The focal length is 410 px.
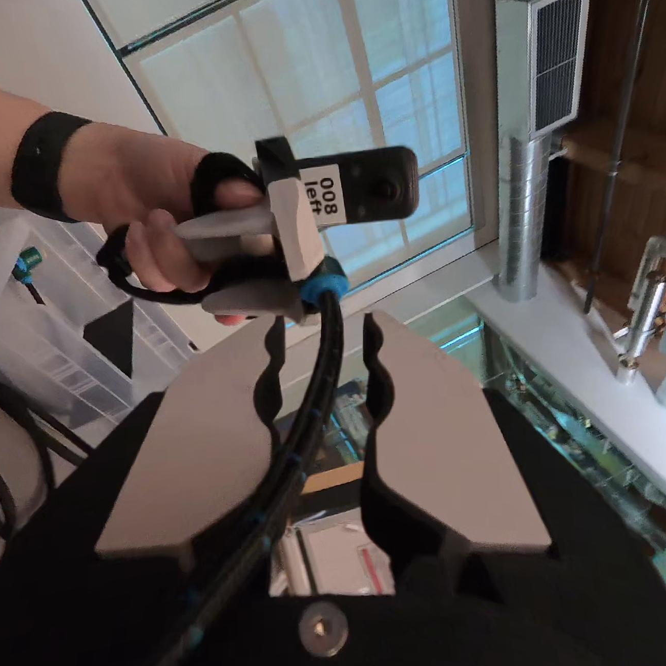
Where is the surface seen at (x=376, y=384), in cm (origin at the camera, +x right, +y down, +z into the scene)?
(1.0, 1.3, 10.1)

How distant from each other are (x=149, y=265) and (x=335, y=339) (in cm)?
14.4

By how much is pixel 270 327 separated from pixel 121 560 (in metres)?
0.07

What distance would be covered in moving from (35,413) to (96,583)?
40.6cm

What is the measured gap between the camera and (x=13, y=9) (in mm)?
1990

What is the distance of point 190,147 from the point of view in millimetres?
239

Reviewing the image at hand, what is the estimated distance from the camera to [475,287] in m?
3.71

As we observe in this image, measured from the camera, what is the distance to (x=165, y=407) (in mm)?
89

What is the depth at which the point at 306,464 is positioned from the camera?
0.268 feet

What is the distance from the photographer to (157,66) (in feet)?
7.80

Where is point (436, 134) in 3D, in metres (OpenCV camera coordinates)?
(0.802, -1.543, 3.260)

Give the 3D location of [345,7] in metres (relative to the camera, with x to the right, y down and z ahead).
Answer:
(0.071, -1.974, 2.549)

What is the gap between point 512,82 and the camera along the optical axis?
2.38m

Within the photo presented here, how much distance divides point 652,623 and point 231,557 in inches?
2.29

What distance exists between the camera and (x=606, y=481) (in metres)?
3.91

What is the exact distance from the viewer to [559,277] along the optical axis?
11.971 ft
